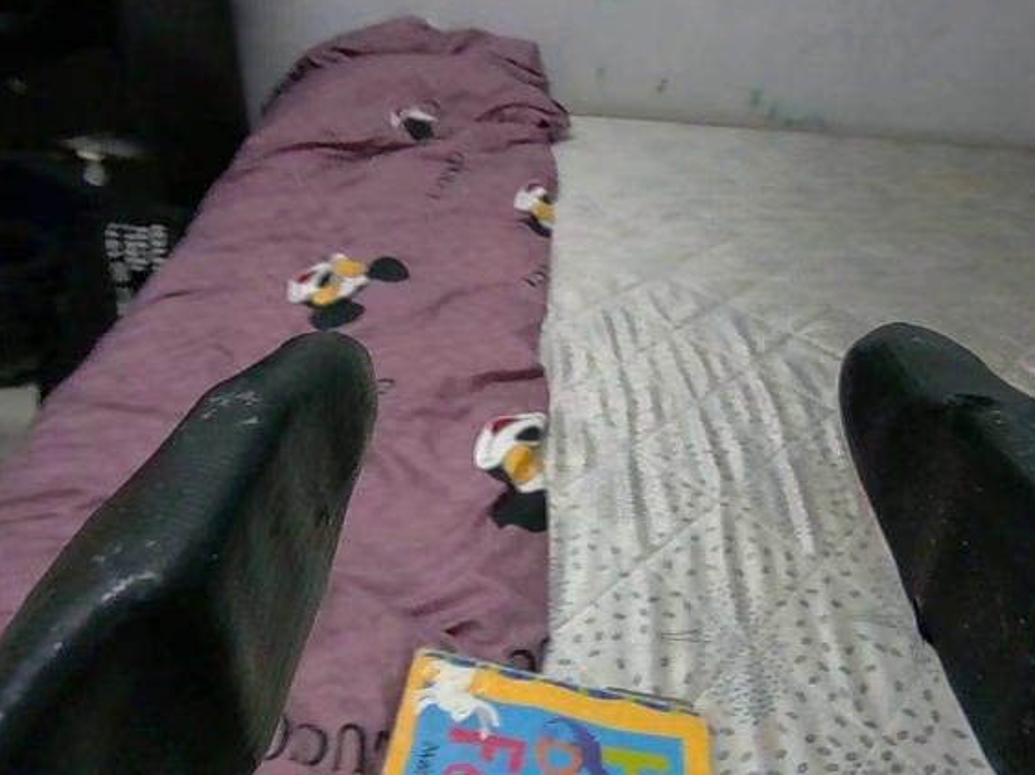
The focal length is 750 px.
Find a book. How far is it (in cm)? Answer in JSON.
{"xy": [549, 729], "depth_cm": 41.5}
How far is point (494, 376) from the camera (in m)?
0.682
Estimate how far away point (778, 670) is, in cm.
48.8
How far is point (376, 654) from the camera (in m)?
0.427
